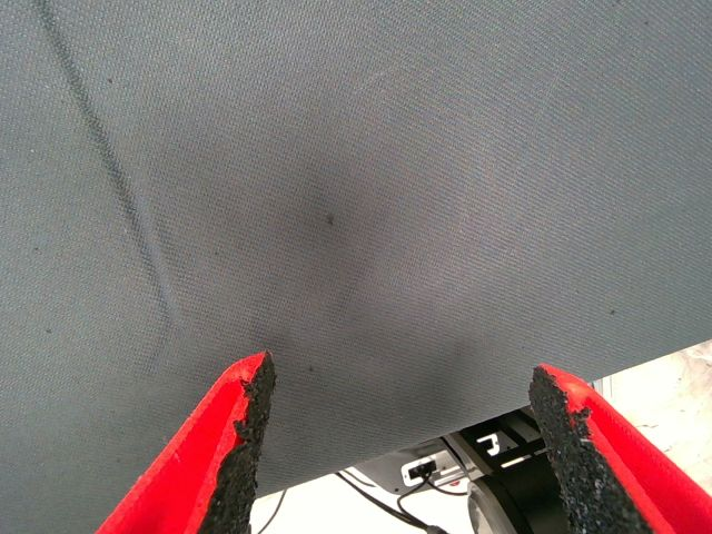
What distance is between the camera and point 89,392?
0.385 ft

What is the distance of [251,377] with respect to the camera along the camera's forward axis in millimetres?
97

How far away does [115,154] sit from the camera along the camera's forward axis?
102 millimetres

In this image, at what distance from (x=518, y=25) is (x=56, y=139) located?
119 mm

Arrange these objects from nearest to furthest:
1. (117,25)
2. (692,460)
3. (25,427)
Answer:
1. (117,25)
2. (25,427)
3. (692,460)

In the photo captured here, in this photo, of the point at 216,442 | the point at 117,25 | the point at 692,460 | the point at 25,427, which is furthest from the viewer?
the point at 692,460

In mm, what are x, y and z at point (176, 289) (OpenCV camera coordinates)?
(-50, 5, 114)

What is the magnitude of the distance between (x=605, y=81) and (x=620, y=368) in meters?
0.102

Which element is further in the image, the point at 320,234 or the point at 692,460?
the point at 692,460

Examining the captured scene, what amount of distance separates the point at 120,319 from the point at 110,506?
6.1 centimetres

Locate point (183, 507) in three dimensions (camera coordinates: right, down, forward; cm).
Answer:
(-2.6, 3.4, 6.2)

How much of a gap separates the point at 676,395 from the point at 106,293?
1.679 meters

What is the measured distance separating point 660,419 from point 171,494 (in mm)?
1693

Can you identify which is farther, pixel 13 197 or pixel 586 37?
pixel 586 37

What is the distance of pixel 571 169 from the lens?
0.430 feet

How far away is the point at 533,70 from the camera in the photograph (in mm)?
119

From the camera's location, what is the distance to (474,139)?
0.398 ft

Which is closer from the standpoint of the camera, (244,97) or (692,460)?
(244,97)

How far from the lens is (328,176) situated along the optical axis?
0.377 ft

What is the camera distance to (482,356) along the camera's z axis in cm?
14.4

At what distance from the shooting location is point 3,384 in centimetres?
11.2

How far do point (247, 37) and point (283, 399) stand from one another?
99 millimetres

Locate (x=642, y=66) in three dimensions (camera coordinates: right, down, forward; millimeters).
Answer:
(82, -61, 126)
